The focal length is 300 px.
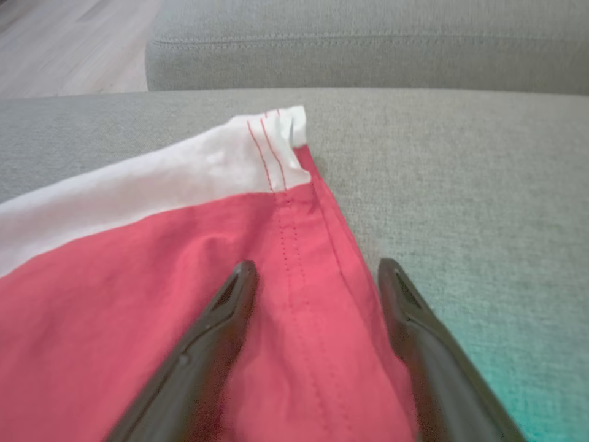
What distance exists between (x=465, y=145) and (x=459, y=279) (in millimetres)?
76

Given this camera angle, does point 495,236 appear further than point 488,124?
No

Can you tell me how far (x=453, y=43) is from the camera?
28.4cm

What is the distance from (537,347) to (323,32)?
1.067 ft

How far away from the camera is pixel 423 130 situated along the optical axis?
154mm

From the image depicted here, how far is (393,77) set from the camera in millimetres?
308

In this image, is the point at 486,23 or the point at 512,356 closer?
the point at 512,356

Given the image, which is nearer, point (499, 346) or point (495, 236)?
point (499, 346)

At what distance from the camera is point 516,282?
0.095 m

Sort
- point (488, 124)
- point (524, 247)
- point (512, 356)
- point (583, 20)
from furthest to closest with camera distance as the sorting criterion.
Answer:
point (583, 20)
point (488, 124)
point (524, 247)
point (512, 356)

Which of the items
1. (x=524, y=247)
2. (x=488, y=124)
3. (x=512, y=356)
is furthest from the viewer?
(x=488, y=124)

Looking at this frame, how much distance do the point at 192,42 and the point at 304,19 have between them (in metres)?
0.125

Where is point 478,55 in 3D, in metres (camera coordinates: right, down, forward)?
(0.174, -0.156, 0.282)

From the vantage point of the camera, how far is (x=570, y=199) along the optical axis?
0.374 ft

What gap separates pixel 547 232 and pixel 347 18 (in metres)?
0.293

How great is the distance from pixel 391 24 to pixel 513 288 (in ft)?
0.967

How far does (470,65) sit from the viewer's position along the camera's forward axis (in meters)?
0.287

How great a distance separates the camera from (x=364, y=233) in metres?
0.114

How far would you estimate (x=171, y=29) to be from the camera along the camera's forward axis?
361 millimetres

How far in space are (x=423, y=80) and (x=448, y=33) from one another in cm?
4.3

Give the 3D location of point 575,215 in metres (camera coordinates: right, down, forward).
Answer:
(0.108, -0.002, 0.108)

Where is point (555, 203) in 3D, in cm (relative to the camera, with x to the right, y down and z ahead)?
(10.4, -0.7, 11.4)

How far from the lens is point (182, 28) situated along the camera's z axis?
358 mm
